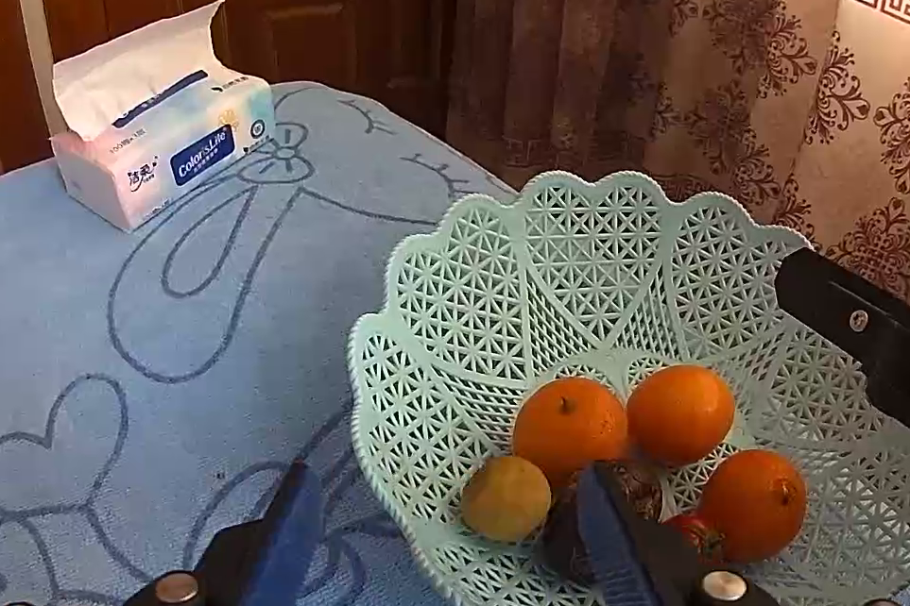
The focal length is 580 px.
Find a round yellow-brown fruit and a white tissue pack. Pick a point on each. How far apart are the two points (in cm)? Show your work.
Round yellow-brown fruit: pixel (506, 497), depth ≈ 15.6 cm
White tissue pack: pixel (163, 146), depth ≈ 29.1 cm
Gap in the image plane ≈ 23.2 cm
Depth gap = 29.1 − 15.6 = 13.5 cm
Straight-line distance = √(gap in the image plane² + depth gap²) = √(23.2² + 13.5²) = 26.8 cm
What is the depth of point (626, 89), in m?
0.762
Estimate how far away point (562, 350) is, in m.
0.244
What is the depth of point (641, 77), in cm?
74.4
